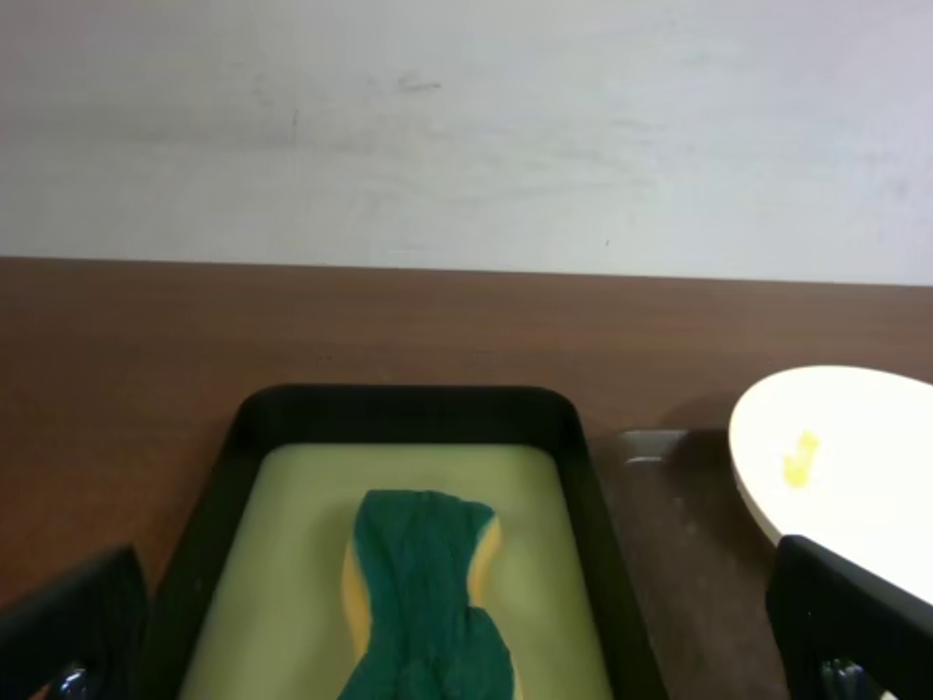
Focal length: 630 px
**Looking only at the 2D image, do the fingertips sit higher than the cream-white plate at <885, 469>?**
no

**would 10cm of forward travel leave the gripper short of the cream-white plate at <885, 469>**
yes

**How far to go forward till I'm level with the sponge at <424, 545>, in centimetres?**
approx. 14.2cm

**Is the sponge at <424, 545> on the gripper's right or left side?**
left

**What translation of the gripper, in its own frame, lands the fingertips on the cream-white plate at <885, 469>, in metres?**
right: 0.254m, down: 0.156m and forward: 0.236m

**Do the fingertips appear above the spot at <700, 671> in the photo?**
yes

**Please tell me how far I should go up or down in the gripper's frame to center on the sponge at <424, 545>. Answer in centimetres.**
down: 12.8cm

